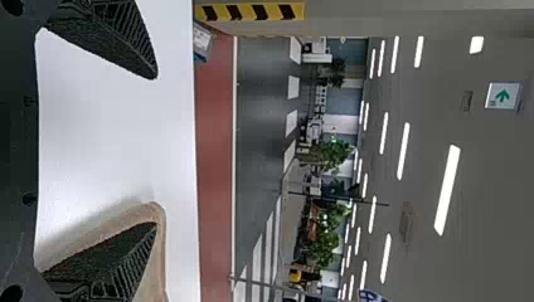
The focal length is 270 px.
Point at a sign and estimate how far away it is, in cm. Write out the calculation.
Pixel: (503, 91)
Edge pixels: (503, 82), (503, 108)
Size in the image = 108 − 82 = 26 px
Real size ≈ 23.4 cm
Depth = focal length × real size ÷ size in the image = 270 × 23.4 ÷ 26 = 243.0 cm
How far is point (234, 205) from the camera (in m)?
3.588
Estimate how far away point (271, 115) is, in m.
5.062
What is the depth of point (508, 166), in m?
2.529
